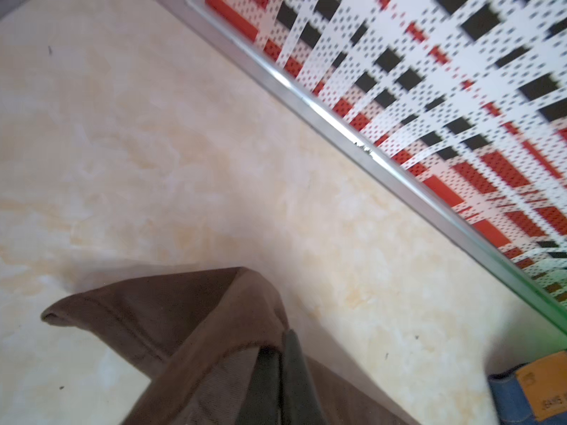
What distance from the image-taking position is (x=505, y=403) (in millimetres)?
293

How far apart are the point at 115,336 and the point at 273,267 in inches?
5.06

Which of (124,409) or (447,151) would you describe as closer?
(124,409)

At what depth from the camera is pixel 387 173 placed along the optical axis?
1.096ft

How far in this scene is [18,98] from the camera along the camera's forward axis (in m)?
0.17

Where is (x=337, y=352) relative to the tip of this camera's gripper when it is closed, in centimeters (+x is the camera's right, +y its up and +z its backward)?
(5.5, -7.9, -14.1)

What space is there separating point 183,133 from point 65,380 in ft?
0.62

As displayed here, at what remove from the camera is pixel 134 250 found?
184 mm

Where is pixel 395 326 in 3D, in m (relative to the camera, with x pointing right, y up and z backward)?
(0.125, -0.119, -0.270)

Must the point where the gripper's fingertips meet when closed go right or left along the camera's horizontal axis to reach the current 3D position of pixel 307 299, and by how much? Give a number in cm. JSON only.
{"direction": "right", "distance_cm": 2.5}

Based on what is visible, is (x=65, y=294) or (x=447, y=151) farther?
(x=447, y=151)

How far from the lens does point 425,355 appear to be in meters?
0.28

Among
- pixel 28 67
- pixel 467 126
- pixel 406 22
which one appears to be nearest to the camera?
pixel 28 67

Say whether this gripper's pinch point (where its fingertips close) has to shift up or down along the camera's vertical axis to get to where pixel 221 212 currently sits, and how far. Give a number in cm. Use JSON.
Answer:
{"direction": "up", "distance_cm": 4.9}

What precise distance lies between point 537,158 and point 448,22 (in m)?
0.18

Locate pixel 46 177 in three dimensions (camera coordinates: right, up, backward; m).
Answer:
(-0.175, 0.024, -0.171)

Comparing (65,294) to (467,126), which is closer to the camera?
(65,294)

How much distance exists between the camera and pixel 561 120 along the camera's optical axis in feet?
0.75

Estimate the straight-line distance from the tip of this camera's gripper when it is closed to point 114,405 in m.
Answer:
0.15

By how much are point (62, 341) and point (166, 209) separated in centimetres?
10.6

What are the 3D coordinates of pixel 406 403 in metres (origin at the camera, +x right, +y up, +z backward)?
(0.130, -0.190, -0.257)

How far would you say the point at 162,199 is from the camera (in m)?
0.20

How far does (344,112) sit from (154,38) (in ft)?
0.75

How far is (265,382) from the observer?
0.07 m

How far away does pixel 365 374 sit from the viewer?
0.24 m

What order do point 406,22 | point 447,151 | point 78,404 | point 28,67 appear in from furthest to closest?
point 447,151, point 406,22, point 28,67, point 78,404

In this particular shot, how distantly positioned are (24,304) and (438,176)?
17.83 inches
